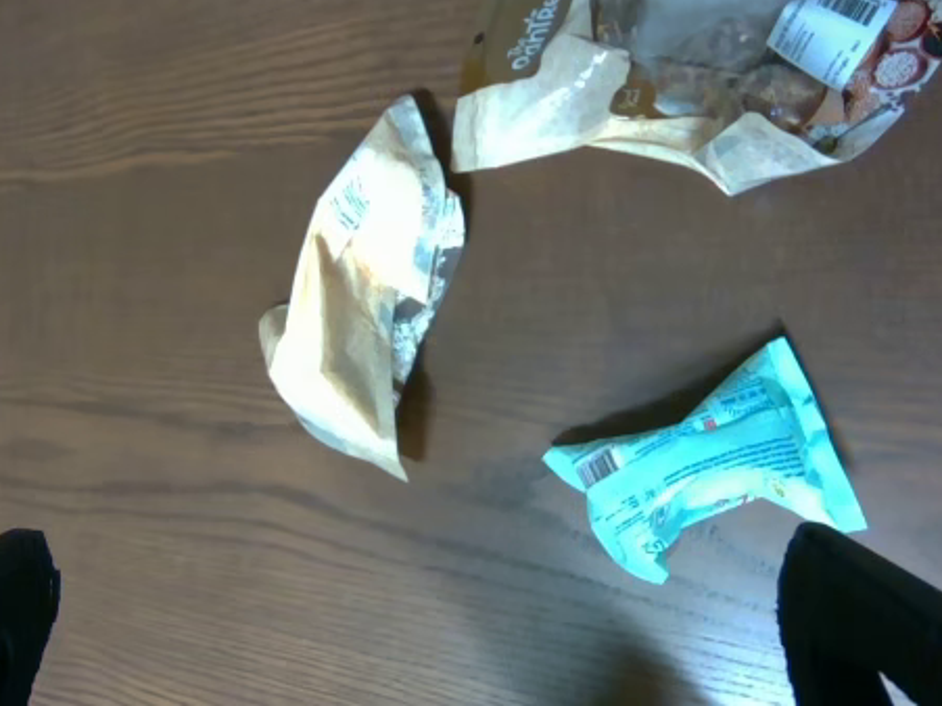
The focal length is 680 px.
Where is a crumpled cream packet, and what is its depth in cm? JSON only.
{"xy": [370, 287], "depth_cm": 40.0}
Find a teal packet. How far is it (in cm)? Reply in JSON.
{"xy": [704, 466], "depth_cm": 30.2}
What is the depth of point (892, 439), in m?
0.306
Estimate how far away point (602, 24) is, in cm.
33.3
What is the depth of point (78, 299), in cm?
55.4
